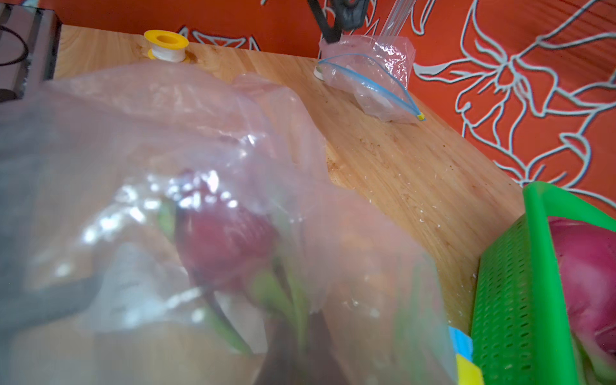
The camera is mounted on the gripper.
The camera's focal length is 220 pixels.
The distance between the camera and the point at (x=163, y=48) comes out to 30.5 cm.
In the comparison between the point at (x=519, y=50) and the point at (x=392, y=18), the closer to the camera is the point at (x=519, y=50).
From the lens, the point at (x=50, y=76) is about 23.6 cm away.
